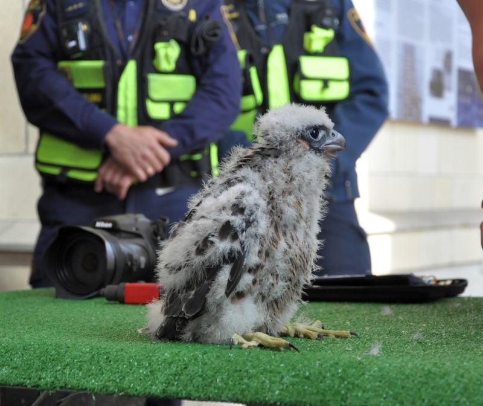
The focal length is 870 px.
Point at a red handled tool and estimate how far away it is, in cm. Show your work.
Position in the image: (133, 293)
Opposite edges: (100, 293), (162, 292)
Span in pixels = sqrt((162 - 100)**2 + (293 - 292)**2) = 62 px
Real span ~ 8.8 cm
Distance from the camera = focal length * real span / span in pixels = 870 * 8.8 / 62 = 123.5 cm
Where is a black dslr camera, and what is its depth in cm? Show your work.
Position in the image: (103, 254)
Opposite edges: (46, 273), (166, 232)
Span in pixels = sqrt((166 - 46)**2 + (273 - 232)**2) = 127 px
Real span ~ 19.1 cm
Distance from the camera = focal length * real span / span in pixels = 870 * 19.1 / 127 = 130.8 cm
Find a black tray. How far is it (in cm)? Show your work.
Position in the image: (383, 289)
Opposite edges: (304, 289), (467, 284)
Span in pixels = sqrt((467 - 304)**2 + (289 - 284)**2) = 163 px
Real span ~ 23.0 cm
Distance from the camera = focal length * real span / span in pixels = 870 * 23.0 / 163 = 122.8 cm
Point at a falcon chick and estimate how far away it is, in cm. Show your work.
Position in the image: (251, 238)
Opposite edges: (200, 341), (314, 107)
Span in pixels = sqrt((314 - 200)**2 + (341 - 107)**2) = 260 px
Real span ~ 26.6 cm
Distance from the camera = focal length * real span / span in pixels = 870 * 26.6 / 260 = 89.0 cm
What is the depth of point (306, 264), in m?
0.905
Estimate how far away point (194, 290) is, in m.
0.877
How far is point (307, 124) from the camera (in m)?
0.904
